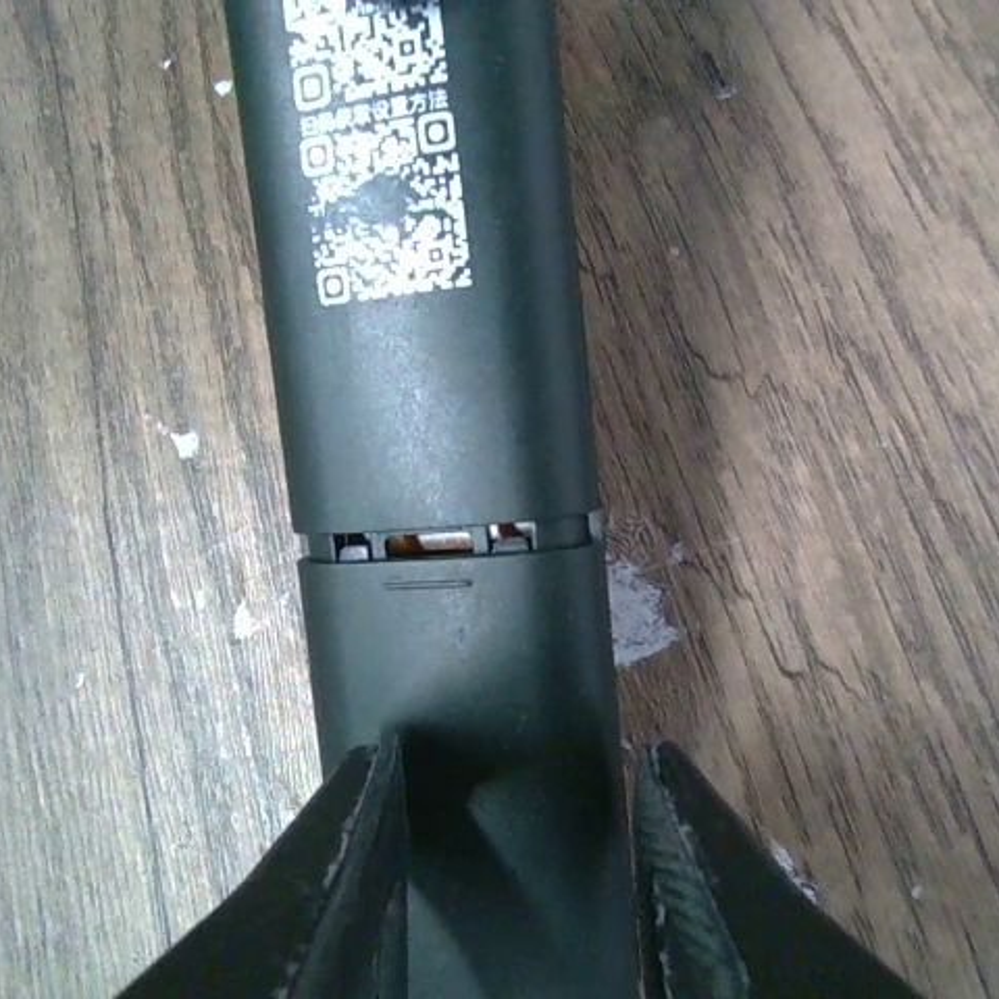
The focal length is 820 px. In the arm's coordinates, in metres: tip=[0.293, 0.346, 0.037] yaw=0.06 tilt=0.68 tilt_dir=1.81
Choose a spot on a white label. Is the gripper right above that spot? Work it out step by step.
White label: pixel (381, 165)
Spot straight below the gripper: (554, 792)
Gap right in the picture ≈ -0.016 m
Gap up in the picture ≈ 0.067 m
Picture right, in the arm's axes = (cos(yaw), sin(yaw)) = (cos(0.06), sin(0.06)) = (0.998, 0.060)
Picture up, in the arm's axes = (-sin(yaw), cos(yaw)) = (-0.060, 0.998)
Move = gap right × picture right + gap up × picture up = -0.016 × (0.998, 0.060) + 0.067 × (-0.060, 0.998) = (-0.020, 0.066) m
Goal = tip + move = (0.293, 0.346) + (-0.020, 0.066) = (0.273, 0.412) m
Length of the move = √((-0.020)² + 0.066²) = 0.069 m
Lined up (within 0.02 m)? 0.069 ≥ 0.02, so no
